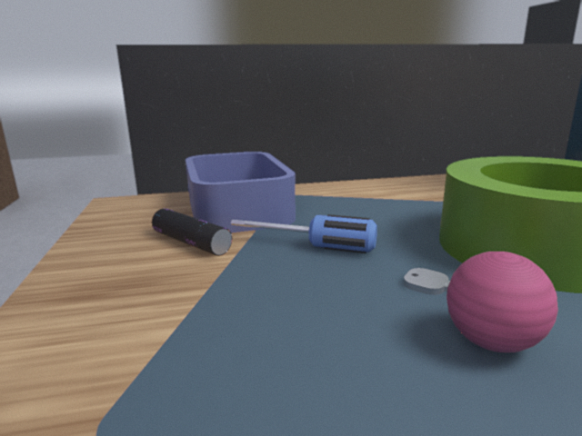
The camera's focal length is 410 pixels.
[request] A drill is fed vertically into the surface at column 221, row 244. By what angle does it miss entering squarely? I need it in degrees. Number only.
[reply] 90
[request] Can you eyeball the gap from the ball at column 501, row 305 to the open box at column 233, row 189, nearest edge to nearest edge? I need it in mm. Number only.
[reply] 149
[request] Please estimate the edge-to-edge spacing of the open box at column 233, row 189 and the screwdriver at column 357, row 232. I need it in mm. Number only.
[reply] 7
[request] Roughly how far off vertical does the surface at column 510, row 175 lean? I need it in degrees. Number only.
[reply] 0
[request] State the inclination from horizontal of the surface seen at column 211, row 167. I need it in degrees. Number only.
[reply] 90
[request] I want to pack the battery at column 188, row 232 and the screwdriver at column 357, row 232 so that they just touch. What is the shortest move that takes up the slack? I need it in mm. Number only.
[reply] 14
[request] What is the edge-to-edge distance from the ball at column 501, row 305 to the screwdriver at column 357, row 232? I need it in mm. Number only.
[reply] 73
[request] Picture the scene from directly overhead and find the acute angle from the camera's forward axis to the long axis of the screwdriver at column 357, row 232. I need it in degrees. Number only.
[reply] 72
